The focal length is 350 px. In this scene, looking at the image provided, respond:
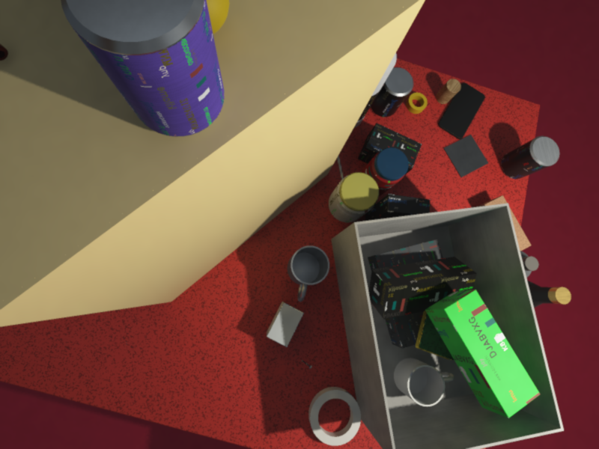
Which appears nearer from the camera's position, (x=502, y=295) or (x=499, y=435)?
(x=499, y=435)

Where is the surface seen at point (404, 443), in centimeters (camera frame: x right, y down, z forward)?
(18.6, 38.8, 62.6)

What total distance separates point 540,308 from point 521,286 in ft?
4.868

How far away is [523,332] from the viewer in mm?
662

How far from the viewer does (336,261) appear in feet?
2.674

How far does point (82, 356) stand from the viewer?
2.448ft

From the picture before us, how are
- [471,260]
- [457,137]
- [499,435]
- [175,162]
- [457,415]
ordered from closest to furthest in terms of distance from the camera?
1. [175,162]
2. [499,435]
3. [457,415]
4. [471,260]
5. [457,137]

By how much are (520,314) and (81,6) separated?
767mm

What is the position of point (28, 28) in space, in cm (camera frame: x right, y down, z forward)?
(-22.3, -16.2, 29.1)

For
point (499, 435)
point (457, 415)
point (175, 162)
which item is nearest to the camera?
point (175, 162)

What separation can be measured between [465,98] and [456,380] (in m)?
0.710

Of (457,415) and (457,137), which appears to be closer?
(457,415)

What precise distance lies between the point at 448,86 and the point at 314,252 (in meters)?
0.539

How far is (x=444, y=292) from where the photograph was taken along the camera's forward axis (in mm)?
694

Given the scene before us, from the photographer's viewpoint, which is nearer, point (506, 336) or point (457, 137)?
point (506, 336)

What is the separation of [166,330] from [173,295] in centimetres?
9.4

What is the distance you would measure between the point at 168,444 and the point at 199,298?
1.156 metres

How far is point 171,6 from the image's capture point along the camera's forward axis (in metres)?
0.186

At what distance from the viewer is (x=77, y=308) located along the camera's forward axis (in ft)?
1.212

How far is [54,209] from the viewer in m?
0.268

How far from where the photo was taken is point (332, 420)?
0.773 m

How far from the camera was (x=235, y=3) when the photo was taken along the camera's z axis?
0.314 metres

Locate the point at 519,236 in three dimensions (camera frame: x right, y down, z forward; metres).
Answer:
(0.524, 0.028, 0.842)
